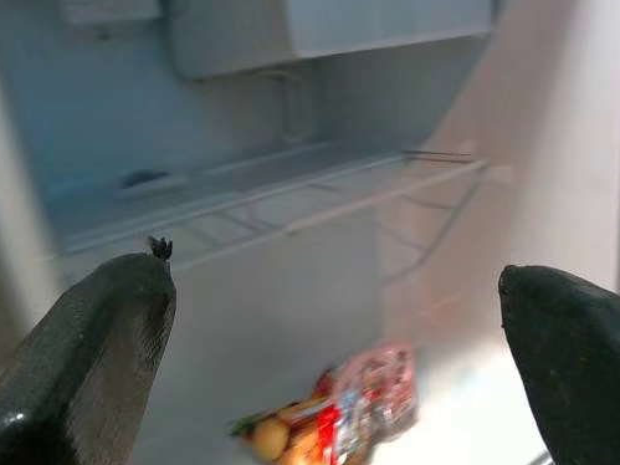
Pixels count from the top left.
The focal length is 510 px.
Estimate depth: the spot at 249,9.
about 337 mm
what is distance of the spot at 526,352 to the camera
about 93 mm
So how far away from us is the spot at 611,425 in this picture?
about 69 mm
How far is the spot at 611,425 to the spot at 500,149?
about 380 mm
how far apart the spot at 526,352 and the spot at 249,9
about 310 mm
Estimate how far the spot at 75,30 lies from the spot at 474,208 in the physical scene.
about 384 mm
